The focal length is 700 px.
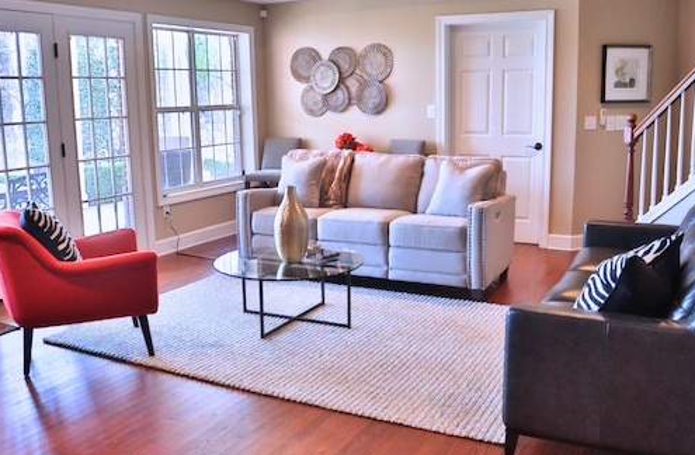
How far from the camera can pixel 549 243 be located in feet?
20.3

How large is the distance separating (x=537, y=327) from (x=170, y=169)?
4.51 m

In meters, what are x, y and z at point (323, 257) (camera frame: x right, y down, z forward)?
(-0.14, 0.18, 4.12)

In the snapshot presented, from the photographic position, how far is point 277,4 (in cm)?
710

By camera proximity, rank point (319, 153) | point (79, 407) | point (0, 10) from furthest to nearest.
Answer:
point (319, 153), point (0, 10), point (79, 407)

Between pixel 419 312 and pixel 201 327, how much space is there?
133cm

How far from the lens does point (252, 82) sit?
7.09 m

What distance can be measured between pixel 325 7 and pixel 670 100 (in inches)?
133

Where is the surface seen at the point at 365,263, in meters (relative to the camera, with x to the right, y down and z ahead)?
(0.13, 0.25, 4.87)

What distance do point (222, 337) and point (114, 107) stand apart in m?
2.55

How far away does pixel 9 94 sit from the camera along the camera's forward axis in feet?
15.5

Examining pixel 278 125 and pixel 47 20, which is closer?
pixel 47 20

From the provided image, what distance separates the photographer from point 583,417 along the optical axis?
245 cm

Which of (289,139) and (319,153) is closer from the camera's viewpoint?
(319,153)

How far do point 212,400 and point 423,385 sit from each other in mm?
976

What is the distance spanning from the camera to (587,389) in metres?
2.43

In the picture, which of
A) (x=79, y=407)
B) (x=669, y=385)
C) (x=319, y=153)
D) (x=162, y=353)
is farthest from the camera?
(x=319, y=153)

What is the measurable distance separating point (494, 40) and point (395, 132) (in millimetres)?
1237

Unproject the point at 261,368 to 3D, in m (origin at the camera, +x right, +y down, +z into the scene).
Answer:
(-0.43, 0.70, 3.49)

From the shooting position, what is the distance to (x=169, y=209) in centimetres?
617

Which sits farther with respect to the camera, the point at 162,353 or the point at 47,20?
the point at 47,20

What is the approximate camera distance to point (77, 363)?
3648mm

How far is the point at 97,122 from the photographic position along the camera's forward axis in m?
5.42
